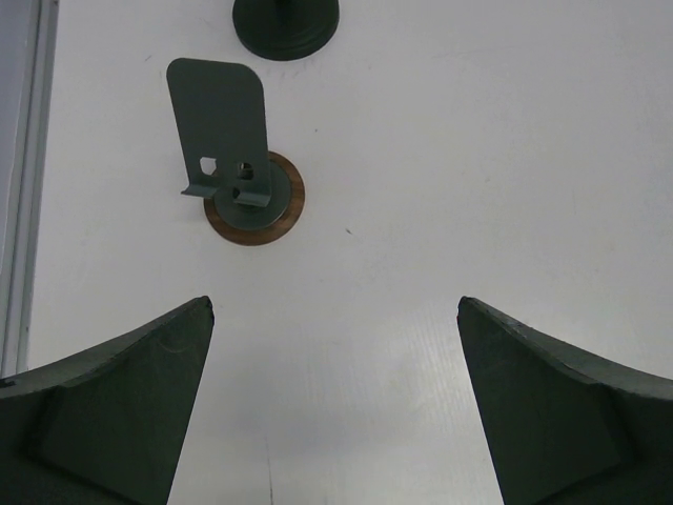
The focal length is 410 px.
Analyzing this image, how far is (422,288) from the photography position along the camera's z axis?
1.148ft

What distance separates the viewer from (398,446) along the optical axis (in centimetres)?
32.0

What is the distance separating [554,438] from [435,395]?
25.6 centimetres

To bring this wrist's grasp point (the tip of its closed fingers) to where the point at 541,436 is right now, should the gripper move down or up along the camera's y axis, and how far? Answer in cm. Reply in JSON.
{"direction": "down", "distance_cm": 2.2}

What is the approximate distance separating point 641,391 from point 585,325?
1.014 ft

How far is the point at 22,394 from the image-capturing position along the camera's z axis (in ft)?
0.212

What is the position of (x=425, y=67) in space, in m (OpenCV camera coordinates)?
(0.086, -0.189, 0.406)

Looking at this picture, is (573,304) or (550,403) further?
(573,304)

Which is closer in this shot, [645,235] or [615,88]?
[645,235]

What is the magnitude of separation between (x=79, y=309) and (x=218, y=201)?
15.8 cm

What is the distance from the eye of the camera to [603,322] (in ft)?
1.092

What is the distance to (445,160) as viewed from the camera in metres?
0.379

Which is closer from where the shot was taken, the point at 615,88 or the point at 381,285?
the point at 381,285

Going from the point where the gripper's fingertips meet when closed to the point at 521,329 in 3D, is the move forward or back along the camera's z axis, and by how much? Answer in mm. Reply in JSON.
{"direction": "back", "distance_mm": 41}

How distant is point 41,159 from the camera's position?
1.456ft

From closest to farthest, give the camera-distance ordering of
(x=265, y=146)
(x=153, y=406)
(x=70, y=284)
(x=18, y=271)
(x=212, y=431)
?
(x=153, y=406) → (x=265, y=146) → (x=212, y=431) → (x=70, y=284) → (x=18, y=271)

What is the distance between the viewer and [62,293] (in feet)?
1.219

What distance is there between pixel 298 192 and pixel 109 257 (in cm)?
18.4

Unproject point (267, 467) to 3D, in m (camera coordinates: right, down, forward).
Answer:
(-0.056, 0.164, 0.322)

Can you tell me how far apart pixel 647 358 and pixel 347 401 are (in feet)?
0.789

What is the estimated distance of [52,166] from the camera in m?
0.407

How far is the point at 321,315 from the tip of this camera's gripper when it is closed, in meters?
0.203

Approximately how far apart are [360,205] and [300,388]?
0.545ft

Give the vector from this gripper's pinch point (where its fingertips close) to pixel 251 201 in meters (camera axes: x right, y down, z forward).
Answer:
(-0.063, -0.060, 0.157)

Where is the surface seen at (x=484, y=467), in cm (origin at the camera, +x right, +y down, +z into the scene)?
(11.1, 15.9, 31.2)

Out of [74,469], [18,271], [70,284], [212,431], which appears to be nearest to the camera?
[74,469]

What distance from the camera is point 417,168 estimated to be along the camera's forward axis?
14.91 inches
